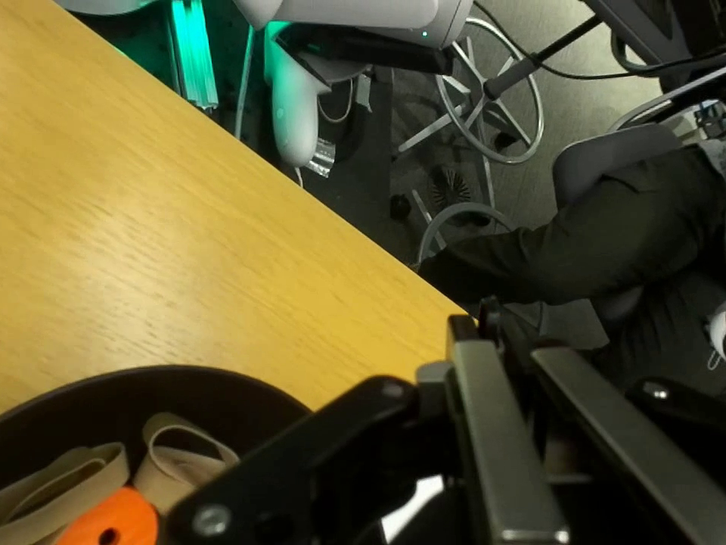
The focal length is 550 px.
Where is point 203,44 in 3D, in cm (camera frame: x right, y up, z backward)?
(-12.6, 18.1, -44.7)

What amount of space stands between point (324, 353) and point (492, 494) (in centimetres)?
22.4

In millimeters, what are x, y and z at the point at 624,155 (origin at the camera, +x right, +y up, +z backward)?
(472, 211, -985)

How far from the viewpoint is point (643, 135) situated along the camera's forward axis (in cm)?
102.6

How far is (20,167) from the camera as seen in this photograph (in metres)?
0.236

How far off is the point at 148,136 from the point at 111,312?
87mm

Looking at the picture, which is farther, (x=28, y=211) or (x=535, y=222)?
(x=535, y=222)

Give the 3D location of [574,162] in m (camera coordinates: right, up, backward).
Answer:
(0.381, 0.198, -0.986)

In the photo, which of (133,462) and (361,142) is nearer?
(133,462)

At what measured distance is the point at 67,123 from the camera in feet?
0.824

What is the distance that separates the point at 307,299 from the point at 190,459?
0.108 m

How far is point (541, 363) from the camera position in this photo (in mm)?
128

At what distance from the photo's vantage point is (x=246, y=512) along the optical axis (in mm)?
82

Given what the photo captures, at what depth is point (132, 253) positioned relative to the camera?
25.3cm

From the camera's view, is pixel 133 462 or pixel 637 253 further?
pixel 637 253

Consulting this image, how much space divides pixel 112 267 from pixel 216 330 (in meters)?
0.054

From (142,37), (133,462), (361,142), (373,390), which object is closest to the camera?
(373,390)

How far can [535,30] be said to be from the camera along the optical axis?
85.71 inches

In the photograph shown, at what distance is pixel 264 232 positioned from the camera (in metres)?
0.294

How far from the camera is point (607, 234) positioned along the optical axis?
0.889 metres

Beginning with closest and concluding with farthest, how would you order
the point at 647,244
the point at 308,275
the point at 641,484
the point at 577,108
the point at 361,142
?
the point at 641,484 → the point at 308,275 → the point at 361,142 → the point at 647,244 → the point at 577,108

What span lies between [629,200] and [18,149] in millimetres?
877

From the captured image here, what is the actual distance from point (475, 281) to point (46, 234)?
824 millimetres
